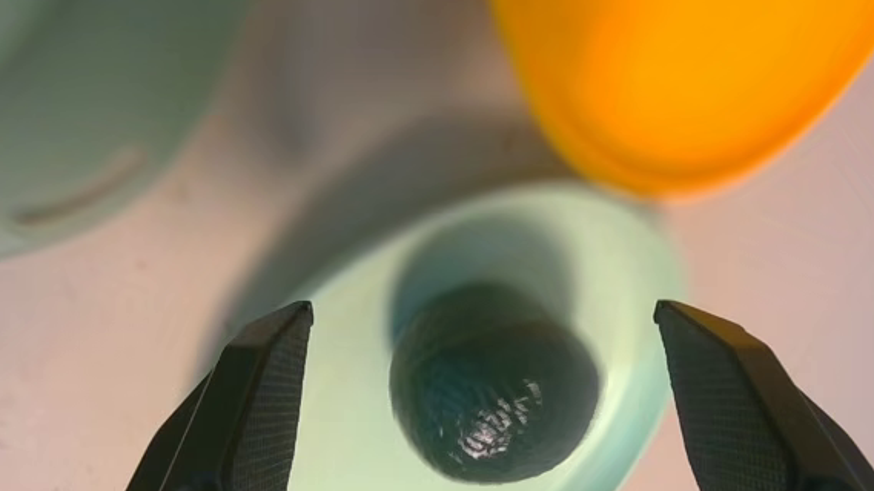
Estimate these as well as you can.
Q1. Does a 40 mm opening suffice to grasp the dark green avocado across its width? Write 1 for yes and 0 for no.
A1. 0

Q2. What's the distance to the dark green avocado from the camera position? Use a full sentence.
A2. The range from the camera to the dark green avocado is 166 mm.

